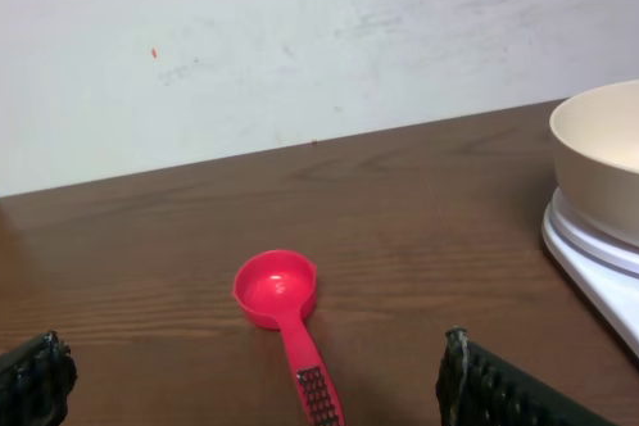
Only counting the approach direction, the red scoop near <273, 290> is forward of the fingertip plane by 21.4 cm.
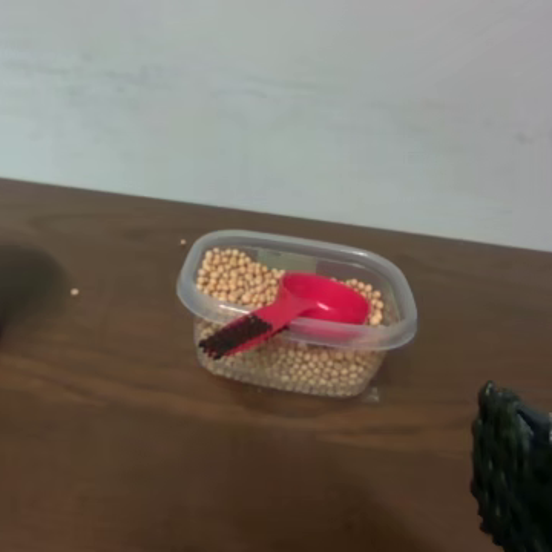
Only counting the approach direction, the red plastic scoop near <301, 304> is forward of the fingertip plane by 20.9 cm.
